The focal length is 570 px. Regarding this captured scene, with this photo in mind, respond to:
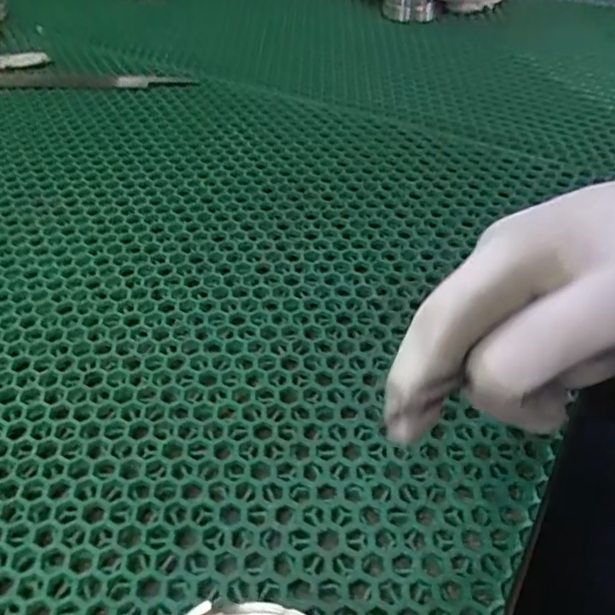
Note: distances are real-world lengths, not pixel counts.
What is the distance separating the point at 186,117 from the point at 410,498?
1.186 ft

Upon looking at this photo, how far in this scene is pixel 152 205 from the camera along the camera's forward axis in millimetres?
393

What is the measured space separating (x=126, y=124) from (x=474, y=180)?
0.277m

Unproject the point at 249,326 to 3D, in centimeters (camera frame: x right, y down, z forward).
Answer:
(-3.2, 1.1, 31.6)

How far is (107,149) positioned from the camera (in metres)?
0.442

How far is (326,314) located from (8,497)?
18.0 centimetres

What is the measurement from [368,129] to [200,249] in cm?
18.0

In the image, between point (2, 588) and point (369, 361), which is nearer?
point (2, 588)

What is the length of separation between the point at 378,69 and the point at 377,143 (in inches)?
4.41

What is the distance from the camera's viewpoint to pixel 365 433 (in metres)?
0.269

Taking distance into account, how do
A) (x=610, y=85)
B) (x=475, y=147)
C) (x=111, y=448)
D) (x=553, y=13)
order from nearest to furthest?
(x=111, y=448), (x=475, y=147), (x=610, y=85), (x=553, y=13)

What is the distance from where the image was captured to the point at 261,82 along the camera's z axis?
20.00 inches

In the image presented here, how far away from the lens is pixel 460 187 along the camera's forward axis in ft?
1.307

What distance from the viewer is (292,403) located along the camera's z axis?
28.1 centimetres

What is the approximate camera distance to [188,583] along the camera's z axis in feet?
0.736

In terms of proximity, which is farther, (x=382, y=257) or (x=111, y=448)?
(x=382, y=257)

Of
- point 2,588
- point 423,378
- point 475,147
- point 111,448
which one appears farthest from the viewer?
point 475,147

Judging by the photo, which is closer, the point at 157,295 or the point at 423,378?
the point at 423,378

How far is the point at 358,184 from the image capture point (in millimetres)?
403

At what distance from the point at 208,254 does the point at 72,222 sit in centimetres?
10.0

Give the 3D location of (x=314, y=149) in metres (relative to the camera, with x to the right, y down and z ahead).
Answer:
(0.005, -0.118, 0.434)

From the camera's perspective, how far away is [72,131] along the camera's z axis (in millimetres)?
461

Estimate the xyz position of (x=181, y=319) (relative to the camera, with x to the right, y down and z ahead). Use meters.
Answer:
(-0.071, 0.007, 0.320)
